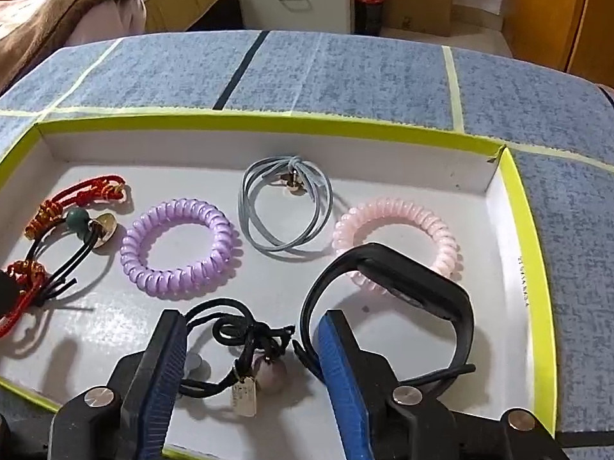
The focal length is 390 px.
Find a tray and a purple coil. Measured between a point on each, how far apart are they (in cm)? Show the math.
Tray: at (65, 349), depth ≈ 15.7 cm
Purple coil: at (157, 283), depth ≈ 16.7 cm
Difference across the image ≈ 5.3 cm
Depth difference = 16.7 - 15.7 = 1.0 cm
Total distance = √(difference across the image² + depth difference²) = √(5.3² + 1.0²) = 5.4 cm
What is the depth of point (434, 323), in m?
0.142
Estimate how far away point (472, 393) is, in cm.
12.2
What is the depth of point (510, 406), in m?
0.112
